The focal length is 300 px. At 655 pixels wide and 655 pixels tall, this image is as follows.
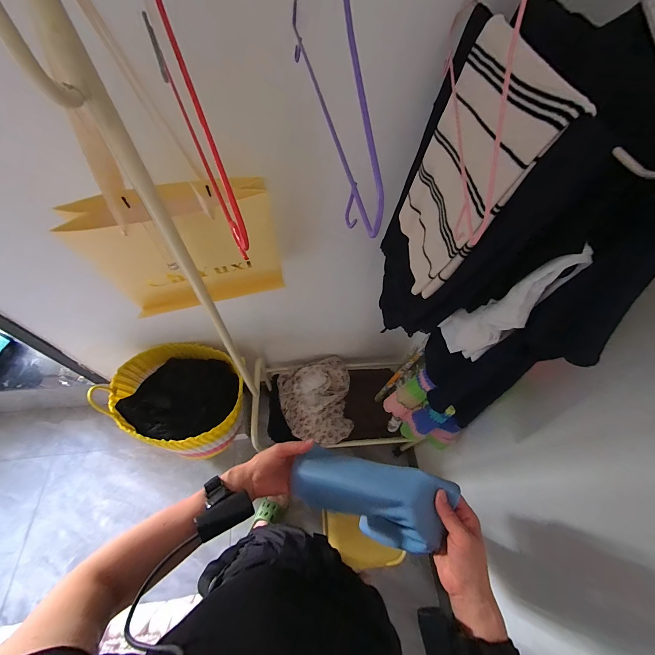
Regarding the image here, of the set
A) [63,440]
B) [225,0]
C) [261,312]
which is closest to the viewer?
[225,0]

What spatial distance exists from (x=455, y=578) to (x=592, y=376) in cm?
42.7

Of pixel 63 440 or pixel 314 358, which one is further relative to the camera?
pixel 63 440

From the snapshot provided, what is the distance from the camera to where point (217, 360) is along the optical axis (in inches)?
42.83

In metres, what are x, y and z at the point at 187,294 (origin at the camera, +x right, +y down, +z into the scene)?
(-0.321, -0.075, 0.677)

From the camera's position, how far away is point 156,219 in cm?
40.8

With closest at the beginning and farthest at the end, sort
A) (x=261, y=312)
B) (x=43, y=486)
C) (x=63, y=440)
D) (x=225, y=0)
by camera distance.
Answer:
(x=225, y=0)
(x=261, y=312)
(x=43, y=486)
(x=63, y=440)

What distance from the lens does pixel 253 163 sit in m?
0.596

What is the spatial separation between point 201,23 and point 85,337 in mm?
1031

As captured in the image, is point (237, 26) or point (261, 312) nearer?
point (237, 26)

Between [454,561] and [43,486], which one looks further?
[43,486]

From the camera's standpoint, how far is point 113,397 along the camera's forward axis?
971 mm

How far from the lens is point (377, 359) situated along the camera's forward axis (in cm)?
130.6

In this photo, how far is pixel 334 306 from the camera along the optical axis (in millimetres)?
1186

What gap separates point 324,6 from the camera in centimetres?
45.3

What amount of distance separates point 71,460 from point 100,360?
1.834 feet

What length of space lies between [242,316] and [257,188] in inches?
25.44

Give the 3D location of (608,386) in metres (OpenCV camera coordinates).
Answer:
(0.484, 0.101, 0.509)

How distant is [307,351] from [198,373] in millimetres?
435

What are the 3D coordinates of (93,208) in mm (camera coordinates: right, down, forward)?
(-338, -172, 428)

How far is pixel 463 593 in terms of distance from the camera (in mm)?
350

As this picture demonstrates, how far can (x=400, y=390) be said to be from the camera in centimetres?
90.8

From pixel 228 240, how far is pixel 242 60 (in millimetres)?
274
